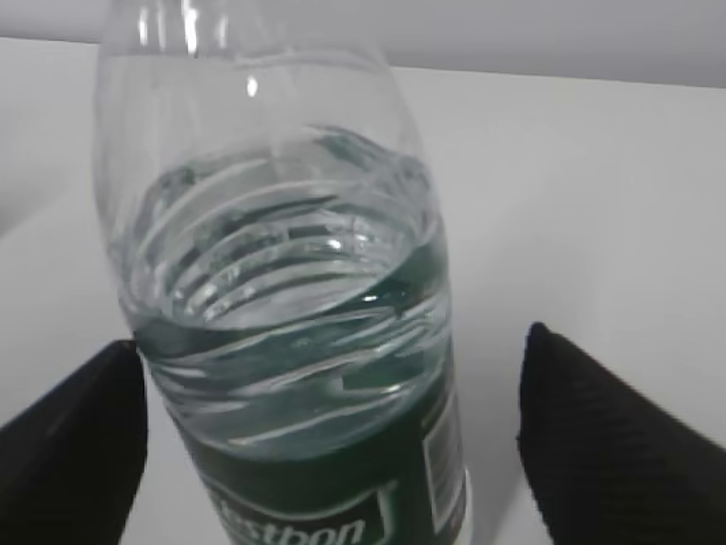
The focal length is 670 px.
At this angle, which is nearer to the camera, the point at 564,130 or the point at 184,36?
the point at 564,130

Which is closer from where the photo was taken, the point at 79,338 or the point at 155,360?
the point at 155,360

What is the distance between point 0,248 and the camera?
1.065 feet

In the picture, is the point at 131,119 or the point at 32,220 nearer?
the point at 32,220

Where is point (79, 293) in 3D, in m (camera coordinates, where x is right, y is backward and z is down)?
(-0.123, -0.288, 0.009)

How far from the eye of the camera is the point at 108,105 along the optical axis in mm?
444

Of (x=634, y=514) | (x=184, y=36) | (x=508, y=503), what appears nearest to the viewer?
(x=634, y=514)

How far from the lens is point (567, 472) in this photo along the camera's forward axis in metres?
0.103

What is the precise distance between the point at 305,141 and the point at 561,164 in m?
0.138

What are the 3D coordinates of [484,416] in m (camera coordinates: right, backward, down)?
(0.037, -0.210, 0.044)

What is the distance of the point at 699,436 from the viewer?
3.40 inches

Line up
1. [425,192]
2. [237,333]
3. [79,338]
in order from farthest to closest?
[425,192], [79,338], [237,333]

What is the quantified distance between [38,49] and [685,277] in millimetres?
543

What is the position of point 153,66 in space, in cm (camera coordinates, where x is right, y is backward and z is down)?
(-15.8, -49.1, -15.5)

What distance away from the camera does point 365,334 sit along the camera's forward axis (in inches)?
4.24

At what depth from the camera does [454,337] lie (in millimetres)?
237

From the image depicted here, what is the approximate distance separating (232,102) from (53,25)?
0.868ft

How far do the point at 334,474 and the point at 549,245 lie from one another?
0.176 m

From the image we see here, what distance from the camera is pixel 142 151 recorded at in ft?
1.264

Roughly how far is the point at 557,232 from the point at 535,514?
4.90 inches

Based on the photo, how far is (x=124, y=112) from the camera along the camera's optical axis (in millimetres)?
432

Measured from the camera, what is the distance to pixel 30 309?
28.4cm
